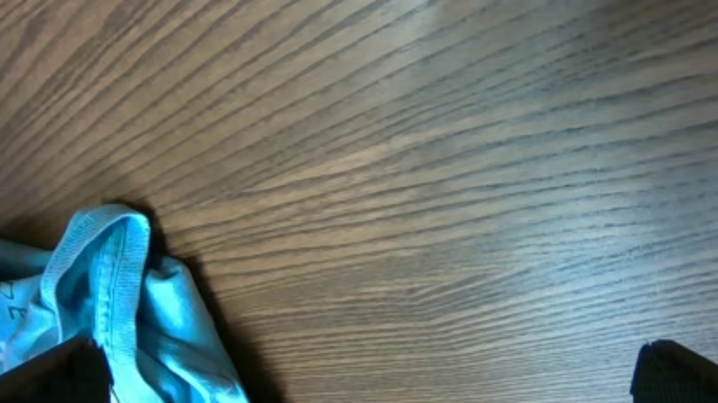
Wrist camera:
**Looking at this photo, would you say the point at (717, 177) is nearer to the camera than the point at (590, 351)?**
yep

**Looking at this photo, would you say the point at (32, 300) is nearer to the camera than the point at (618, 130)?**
nope

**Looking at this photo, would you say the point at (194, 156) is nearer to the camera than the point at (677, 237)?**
nope

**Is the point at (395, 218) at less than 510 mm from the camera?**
yep

